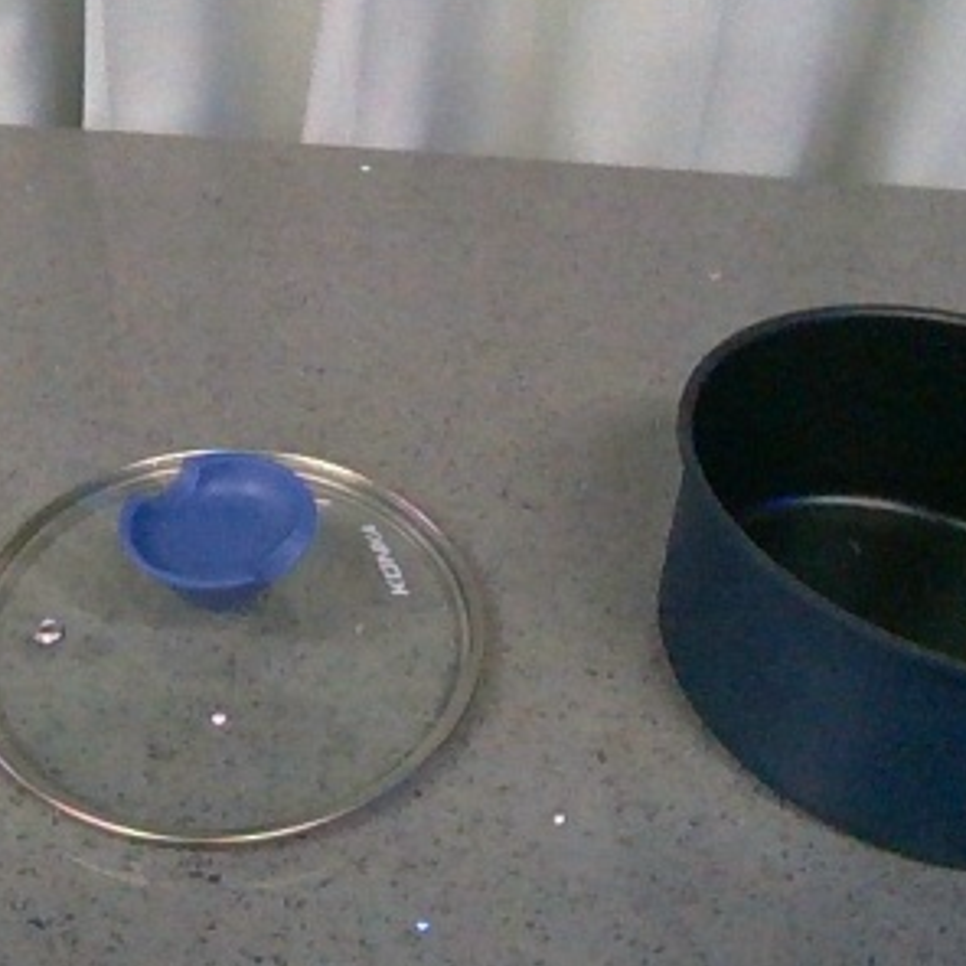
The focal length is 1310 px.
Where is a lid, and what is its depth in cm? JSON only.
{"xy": [220, 647], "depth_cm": 41.9}
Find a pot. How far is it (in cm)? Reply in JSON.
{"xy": [882, 458], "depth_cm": 46.8}
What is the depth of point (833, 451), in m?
0.47
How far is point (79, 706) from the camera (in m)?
0.40
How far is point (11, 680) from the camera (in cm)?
40.6
